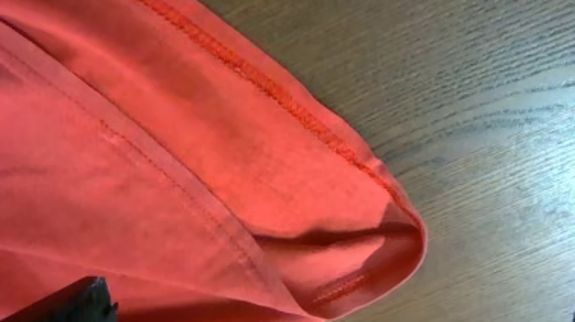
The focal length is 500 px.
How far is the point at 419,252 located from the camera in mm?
246

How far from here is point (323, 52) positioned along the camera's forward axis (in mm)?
210

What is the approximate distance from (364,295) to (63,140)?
16.1 centimetres

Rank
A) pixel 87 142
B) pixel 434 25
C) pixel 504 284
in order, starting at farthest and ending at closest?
1. pixel 504 284
2. pixel 87 142
3. pixel 434 25

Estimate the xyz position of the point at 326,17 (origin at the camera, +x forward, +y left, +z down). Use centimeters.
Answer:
(20.3, -1.7, -6.0)

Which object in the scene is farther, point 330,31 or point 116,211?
point 116,211

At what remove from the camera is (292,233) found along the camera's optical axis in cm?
24.9

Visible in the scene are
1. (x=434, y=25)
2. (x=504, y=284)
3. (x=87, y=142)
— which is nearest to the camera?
(x=434, y=25)

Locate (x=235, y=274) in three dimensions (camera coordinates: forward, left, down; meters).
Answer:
(0.253, 0.025, 0.055)

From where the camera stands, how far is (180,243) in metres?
0.250

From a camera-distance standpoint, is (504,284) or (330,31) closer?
(330,31)

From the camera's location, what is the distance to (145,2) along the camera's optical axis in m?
0.202

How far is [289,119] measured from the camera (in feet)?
0.729

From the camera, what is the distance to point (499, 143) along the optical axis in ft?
0.736

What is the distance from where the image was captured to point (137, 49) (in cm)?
21.1

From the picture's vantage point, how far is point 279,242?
0.251 m

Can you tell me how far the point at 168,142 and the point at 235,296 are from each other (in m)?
0.087

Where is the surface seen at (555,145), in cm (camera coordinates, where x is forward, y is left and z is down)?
(22.3, -12.9, -0.7)

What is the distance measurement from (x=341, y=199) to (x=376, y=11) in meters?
0.091

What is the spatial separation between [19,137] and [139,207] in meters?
0.060

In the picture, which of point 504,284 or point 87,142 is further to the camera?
point 504,284

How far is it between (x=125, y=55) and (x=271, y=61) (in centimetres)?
6.1

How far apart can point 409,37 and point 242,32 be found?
7.1 cm
